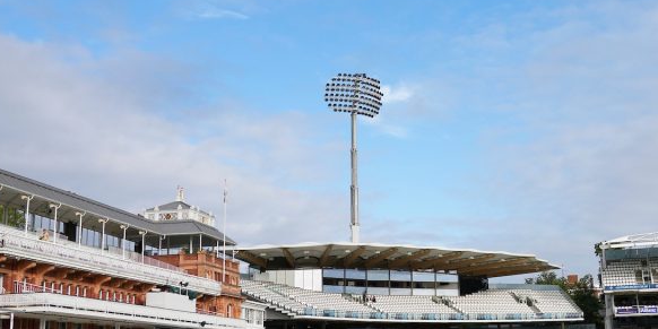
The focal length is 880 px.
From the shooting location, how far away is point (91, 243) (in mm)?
62463

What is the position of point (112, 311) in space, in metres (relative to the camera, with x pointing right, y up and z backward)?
(-11.17, -7.73, -48.96)

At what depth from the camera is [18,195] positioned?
54.1 meters

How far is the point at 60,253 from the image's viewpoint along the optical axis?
5008 centimetres

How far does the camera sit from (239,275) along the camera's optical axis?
251ft

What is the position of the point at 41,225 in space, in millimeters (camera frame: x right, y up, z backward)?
(-18299, -3931, -60789)

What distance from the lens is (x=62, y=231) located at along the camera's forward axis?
60949mm

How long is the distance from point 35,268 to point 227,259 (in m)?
26.0

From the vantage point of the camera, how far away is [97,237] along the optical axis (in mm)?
63111

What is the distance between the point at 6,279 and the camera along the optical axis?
47.3 m

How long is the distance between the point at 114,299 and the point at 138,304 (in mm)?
1514

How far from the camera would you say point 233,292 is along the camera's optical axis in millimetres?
71184

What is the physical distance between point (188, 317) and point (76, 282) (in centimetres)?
748

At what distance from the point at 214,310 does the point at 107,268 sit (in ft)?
52.6

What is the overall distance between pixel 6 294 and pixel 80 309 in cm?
357

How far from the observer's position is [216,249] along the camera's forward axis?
240 ft

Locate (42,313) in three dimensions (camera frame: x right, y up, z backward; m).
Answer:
(-13.40, -7.09, -44.76)
